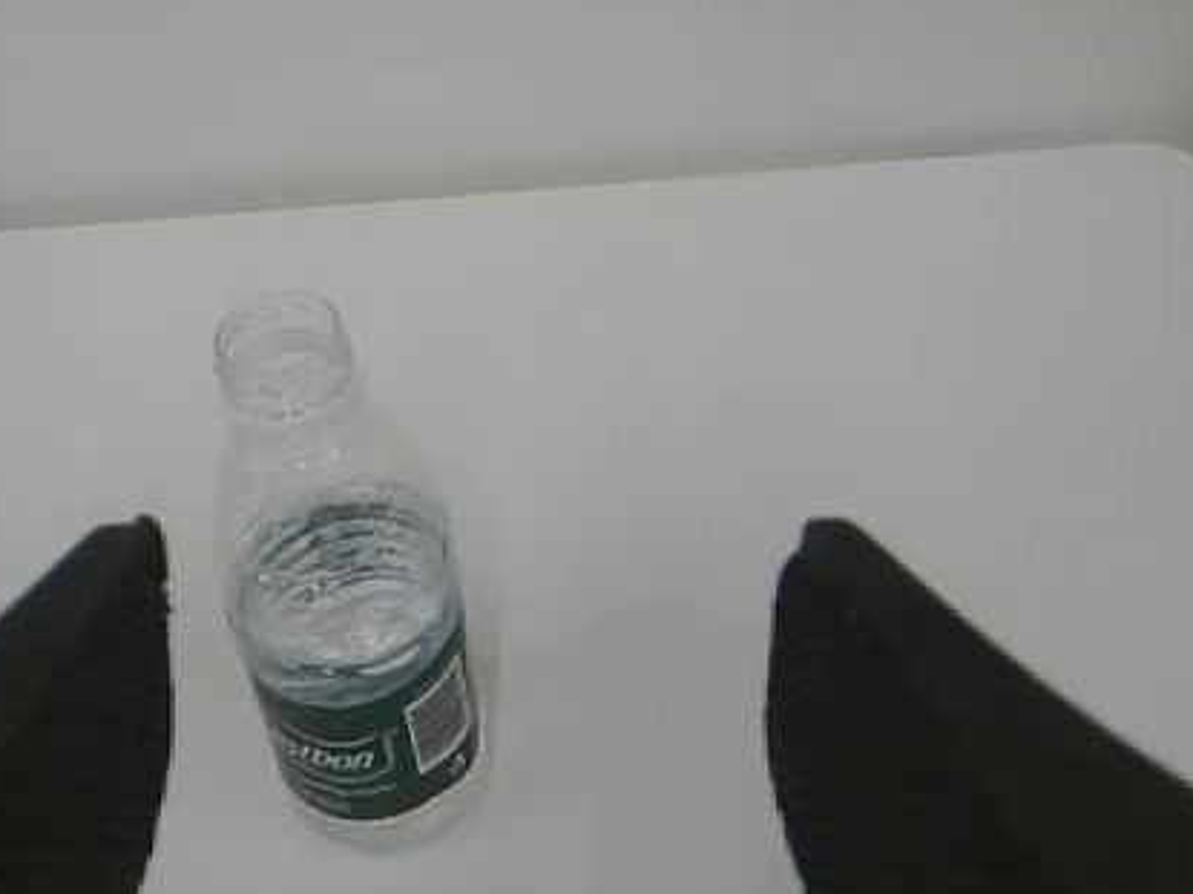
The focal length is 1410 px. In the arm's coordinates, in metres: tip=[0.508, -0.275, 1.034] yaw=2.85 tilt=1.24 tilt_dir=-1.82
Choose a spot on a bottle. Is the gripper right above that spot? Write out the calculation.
Bottle: at (334, 536)
Going straight down, the gripper lands: below the picture
Offset right in the picture ~ -0.049 m
Offset up in the picture ~ 0.135 m
Picture right, in the arm's axes = (cos(yaw), sin(yaw)) = (cos(2.85), sin(2.85)) = (-0.958, 0.287)
Picture up, in the arm's axes = (-sin(yaw), cos(yaw)) = (-0.287, -0.958)
Move = offset right * picture right + offset up * picture up = -0.049 * (-0.958, 0.287) + 0.135 * (-0.287, -0.958) = (0.008, -0.143) m
Goal = tip + move = (0.508, -0.275) + (0.008, -0.143) = (0.516, -0.418) m
Length of the move = sqrt(0.008**2 + (-0.143)**2) = 0.143 m
Lined up (within 0.02 m)? 0.143 >= 0.02, so no
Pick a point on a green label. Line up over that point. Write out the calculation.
Green label: at (366, 763)
Going straight down, the gripper lands: below the picture
Offset right in the picture ~ -0.048 m
Offset up in the picture ~ 0.106 m
Picture right, in the arm's axes = (cos(yaw), sin(yaw)) = (cos(2.85), sin(2.85)) = (-0.958, 0.287)
Picture up, in the arm's axes = (-sin(yaw), cos(yaw)) = (-0.287, -0.958)
Move = offset right * picture right + offset up * picture up = -0.048 * (-0.958, 0.287) + 0.106 * (-0.287, -0.958) = (0.016, -0.115) m
Goal = tip + move = (0.508, -0.275) + (0.016, -0.115) = (0.524, -0.390) m
Length of the move = sqrt(0.016**2 + (-0.115)**2) = 0.116 m
Already lined up (within 0.02 m)? 0.116 >= 0.02, so no
